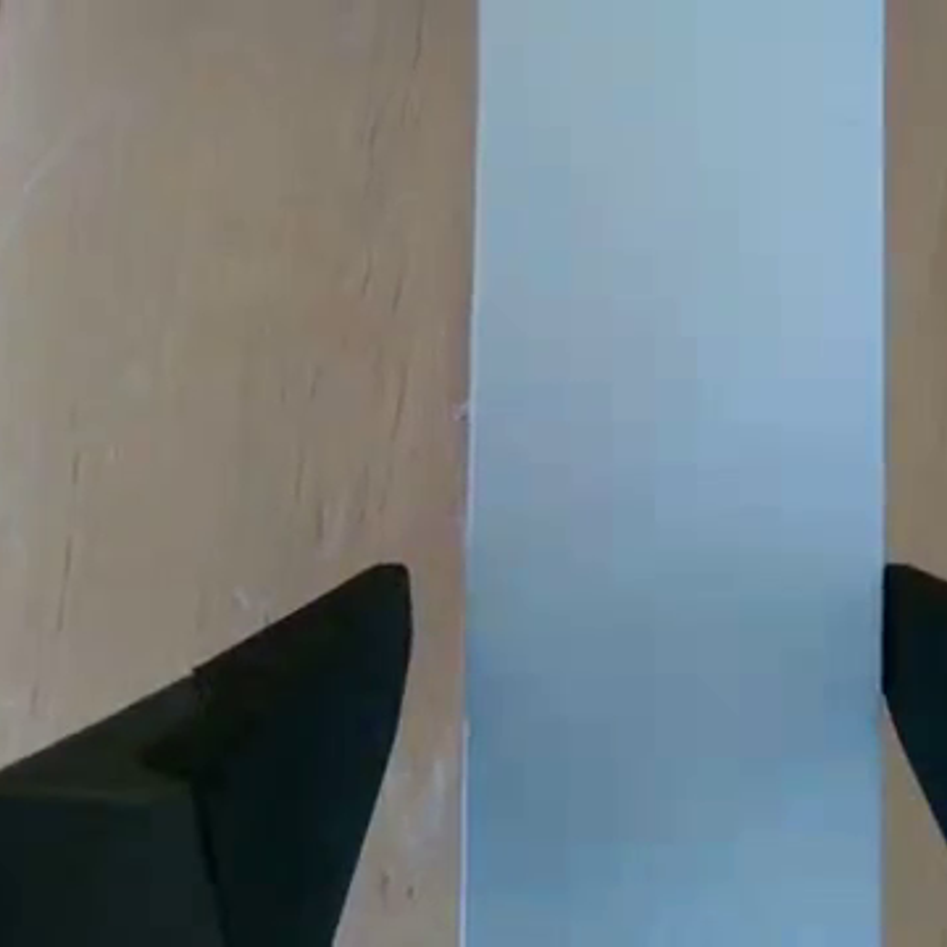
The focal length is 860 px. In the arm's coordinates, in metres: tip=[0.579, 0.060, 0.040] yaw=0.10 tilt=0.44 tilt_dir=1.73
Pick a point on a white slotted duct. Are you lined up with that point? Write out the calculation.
White slotted duct: at (679, 474)
Going straight down, the gripper lands at: (646, 622)
Gap right in the image ~ 0.004 m
Gap up in the image ~ 0.018 m
Image right, in the arm's axes = (cos(yaw), sin(yaw)) = (cos(0.10), sin(0.10)) = (0.995, 0.100)
Image up, in the arm's axes = (-sin(yaw), cos(yaw)) = (-0.100, 0.995)
Move = gap right * image right + gap up * image up = 0.004 * (0.995, 0.100) + 0.018 * (-0.100, 0.995) = (0.002, 0.018) m
New position = tip + move = (0.579, 0.060) + (0.002, 0.018) = (0.581, 0.078) m
Length of the move = sqrt(0.002**2 + 0.018**2) = 0.018 m
Lined up (within 0.02 m)? 0.018 < 0.02, so yes
